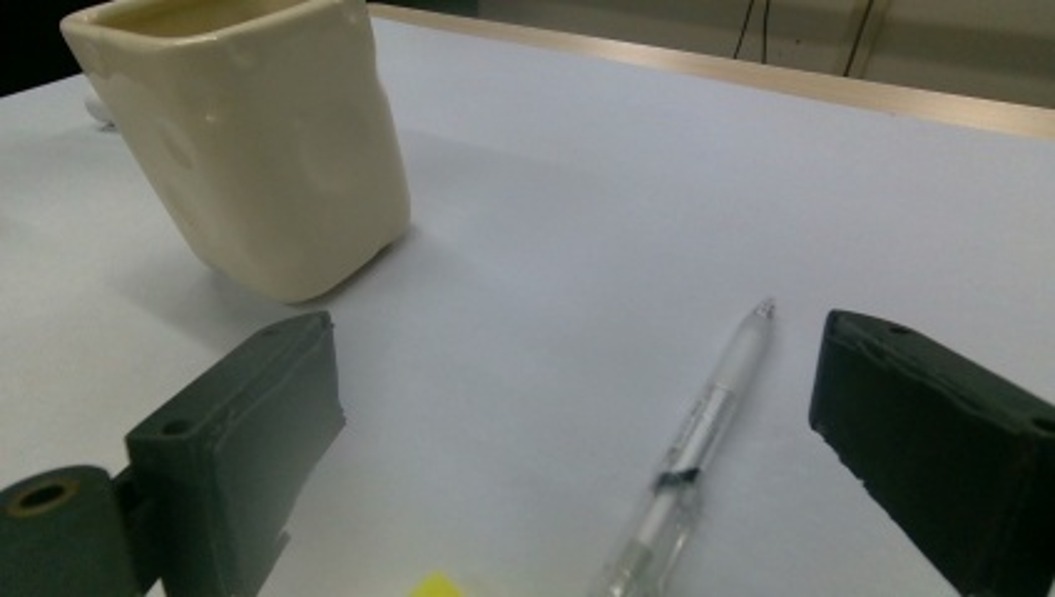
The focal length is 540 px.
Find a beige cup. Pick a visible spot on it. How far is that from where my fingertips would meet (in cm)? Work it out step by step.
Where the fingertips would meet: pixel (569, 329), depth ≈ 11.2 cm
Beige cup: pixel (235, 83), depth ≈ 16.1 cm
Ahead = object depth − fingertip depth = 16.1 − 11.2 = 4.9 cm
Right of the fingertips ≈ -9.6 cm
Down from the fingertips ≈ -7.1 cm
Distance = √(ahead² + right² + down²) = √(4.9² + (-9.6)² + (-7.1)²) = 12.9 cm
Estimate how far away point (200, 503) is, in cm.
6.0
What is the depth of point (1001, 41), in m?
1.098
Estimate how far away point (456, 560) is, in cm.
14.8
